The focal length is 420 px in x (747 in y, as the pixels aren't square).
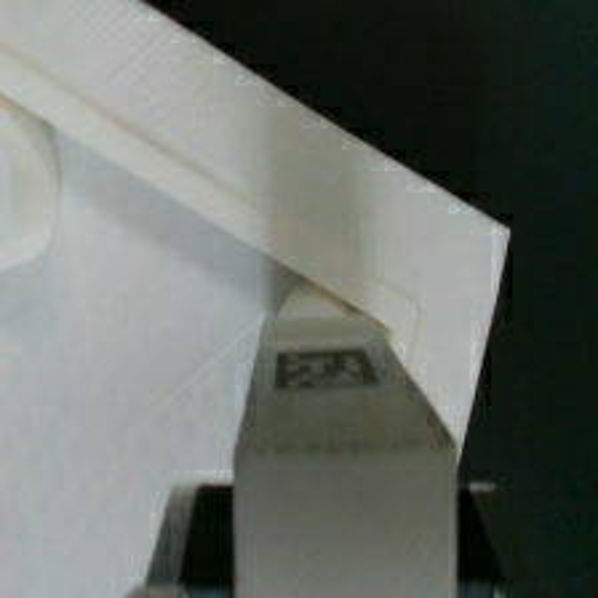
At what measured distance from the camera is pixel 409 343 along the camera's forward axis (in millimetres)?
127

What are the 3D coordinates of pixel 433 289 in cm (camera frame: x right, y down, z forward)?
(3.9, -0.1, 12.6)

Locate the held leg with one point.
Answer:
(335, 455)

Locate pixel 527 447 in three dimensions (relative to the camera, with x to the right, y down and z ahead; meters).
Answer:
(0.083, 0.032, 0.157)

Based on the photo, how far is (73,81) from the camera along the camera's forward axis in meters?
0.122

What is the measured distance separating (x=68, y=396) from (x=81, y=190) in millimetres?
44

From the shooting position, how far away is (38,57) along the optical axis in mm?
122

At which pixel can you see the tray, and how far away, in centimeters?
(401, 228), 12.4 centimeters

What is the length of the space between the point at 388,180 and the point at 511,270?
59 mm

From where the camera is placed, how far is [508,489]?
15.9 centimetres

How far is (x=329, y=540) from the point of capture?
62 mm

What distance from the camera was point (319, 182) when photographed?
0.123 meters

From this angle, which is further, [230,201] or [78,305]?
[78,305]

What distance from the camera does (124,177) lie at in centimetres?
15.1

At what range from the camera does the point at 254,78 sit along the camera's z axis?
120 millimetres

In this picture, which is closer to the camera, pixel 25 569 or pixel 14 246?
pixel 14 246

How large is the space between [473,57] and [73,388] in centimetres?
16.0

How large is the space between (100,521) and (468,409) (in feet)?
0.449
